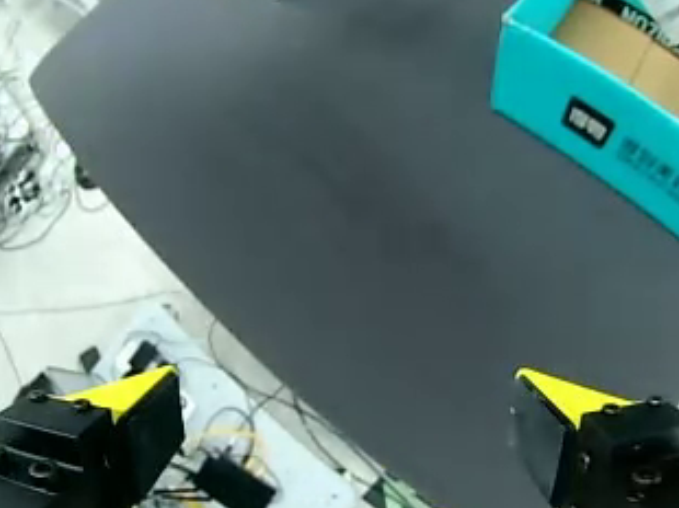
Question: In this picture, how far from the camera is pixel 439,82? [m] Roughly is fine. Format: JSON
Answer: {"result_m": 0.57}

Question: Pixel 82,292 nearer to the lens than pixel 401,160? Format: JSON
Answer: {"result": false}

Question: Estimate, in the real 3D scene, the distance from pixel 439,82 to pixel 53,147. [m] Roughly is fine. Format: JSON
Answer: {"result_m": 1.79}

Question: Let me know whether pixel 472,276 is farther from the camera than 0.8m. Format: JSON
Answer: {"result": false}

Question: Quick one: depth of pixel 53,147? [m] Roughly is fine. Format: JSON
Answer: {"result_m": 1.70}

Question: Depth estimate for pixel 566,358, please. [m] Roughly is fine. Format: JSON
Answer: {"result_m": 0.44}

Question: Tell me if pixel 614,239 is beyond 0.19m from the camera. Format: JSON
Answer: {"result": true}

